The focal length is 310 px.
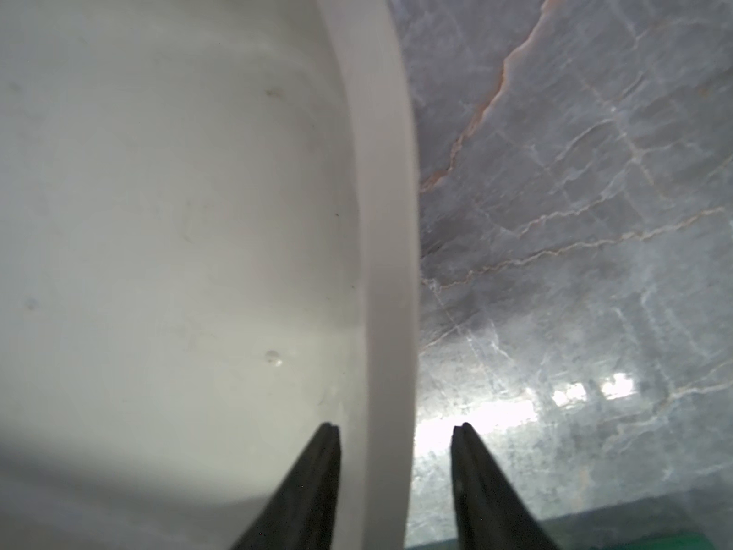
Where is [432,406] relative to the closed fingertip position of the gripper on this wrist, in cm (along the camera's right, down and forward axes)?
(1.8, 0.0, 2.6)

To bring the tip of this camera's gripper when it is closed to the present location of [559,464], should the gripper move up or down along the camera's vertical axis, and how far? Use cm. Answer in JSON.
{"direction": "down", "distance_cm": 2.0}

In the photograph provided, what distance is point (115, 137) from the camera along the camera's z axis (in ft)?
0.374

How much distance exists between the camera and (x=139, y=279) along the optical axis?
13.0 centimetres

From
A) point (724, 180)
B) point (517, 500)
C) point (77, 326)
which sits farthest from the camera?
point (77, 326)

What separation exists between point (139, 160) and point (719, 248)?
0.193 meters

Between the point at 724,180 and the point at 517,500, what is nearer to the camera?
the point at 517,500

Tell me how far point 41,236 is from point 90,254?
2.1cm

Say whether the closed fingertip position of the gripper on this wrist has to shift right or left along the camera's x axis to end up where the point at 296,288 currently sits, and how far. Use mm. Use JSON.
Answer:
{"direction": "left", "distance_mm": 35}

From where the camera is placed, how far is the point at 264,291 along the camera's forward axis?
0.122m

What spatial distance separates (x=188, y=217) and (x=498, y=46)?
116 millimetres

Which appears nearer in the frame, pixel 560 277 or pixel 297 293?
pixel 560 277

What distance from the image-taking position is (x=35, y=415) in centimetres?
16.3

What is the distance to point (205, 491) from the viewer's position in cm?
15.9

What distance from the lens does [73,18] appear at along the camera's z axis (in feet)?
0.340

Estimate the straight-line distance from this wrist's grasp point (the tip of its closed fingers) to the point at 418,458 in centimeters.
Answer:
4.3

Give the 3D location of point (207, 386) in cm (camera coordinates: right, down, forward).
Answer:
(-6.8, 4.5, 14.0)

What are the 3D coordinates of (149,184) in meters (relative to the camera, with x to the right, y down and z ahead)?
(-0.077, -0.031, 0.117)

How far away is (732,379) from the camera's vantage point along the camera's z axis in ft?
0.309

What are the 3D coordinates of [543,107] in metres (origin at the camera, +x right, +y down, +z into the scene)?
(0.053, -0.047, 0.088)

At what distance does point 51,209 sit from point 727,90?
8.94 inches

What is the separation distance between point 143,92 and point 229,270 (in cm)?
6.1

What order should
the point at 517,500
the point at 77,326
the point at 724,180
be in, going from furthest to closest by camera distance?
1. the point at 77,326
2. the point at 724,180
3. the point at 517,500

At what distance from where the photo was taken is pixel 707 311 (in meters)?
0.091

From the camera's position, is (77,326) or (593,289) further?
(77,326)

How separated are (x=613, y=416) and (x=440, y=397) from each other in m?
0.063

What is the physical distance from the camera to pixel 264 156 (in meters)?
0.108
